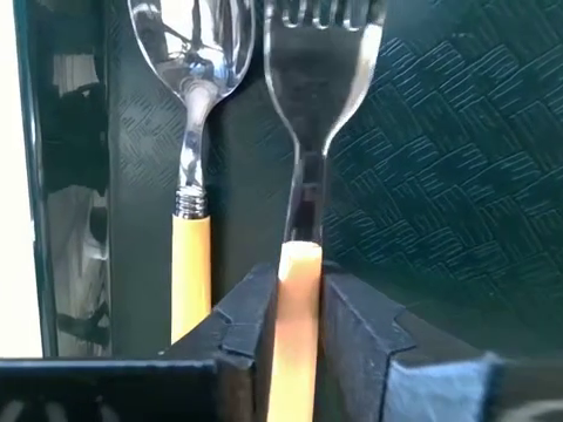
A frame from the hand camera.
What is the projected distance from the fingertips to the spoon at <194, 33> along the approach direction? Give it in millimetres. Answer in JSON.
Answer: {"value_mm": 26}
Quick one: is the spoon at <194, 33> leftward of the tool tip? Answer in JSON.
Answer: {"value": true}
Q: how far are the fingertips from the fork? Give it in millimetres. Answer in JSON.
Answer: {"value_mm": 64}
Give the up/down error between the gripper's forward axis and the spoon at <194, 33>, measured in the wrist camera view. Give it in millimetres. Answer in JSON. Use signs: + is up.
Answer: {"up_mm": 66}
